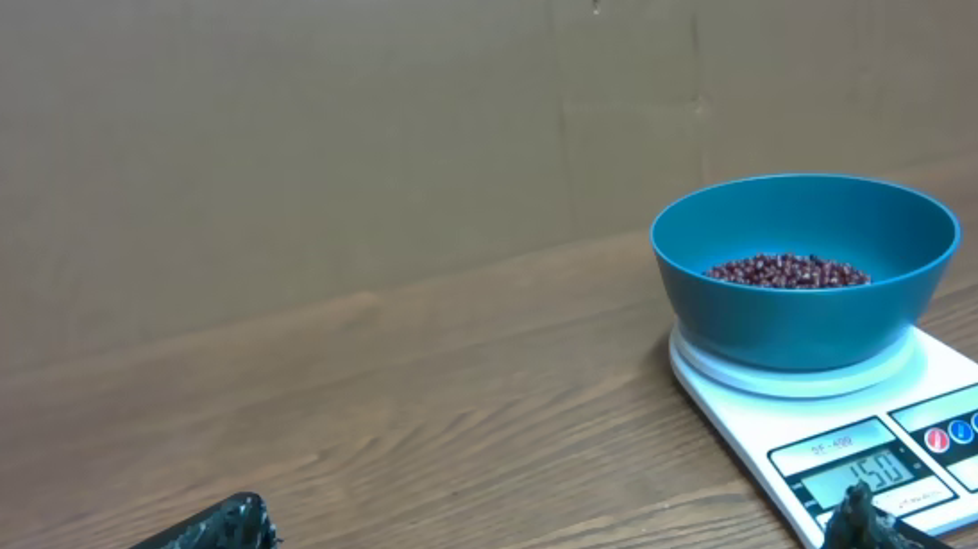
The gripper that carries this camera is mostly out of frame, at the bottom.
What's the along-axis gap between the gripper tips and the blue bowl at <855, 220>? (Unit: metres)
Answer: 0.308 m
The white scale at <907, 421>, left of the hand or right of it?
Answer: right
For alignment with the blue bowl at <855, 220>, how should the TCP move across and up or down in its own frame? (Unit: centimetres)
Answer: right: 19.9 cm and down: 3.8 cm
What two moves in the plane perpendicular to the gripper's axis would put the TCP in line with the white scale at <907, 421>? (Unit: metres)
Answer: right: 0.183 m and down: 0.108 m
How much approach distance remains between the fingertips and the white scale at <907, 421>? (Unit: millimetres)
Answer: 178 mm
